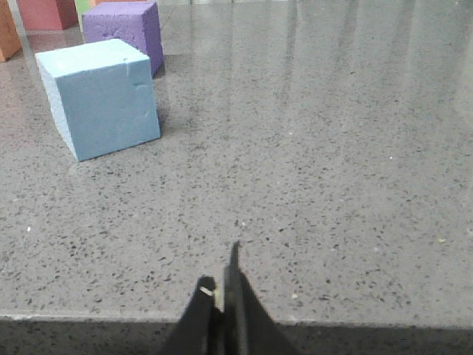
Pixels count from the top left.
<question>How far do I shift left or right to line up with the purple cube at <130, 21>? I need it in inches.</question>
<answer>Approximately 3.2 inches left.</answer>
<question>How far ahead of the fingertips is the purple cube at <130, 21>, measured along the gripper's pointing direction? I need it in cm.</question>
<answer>Approximately 31.3 centimeters.</answer>
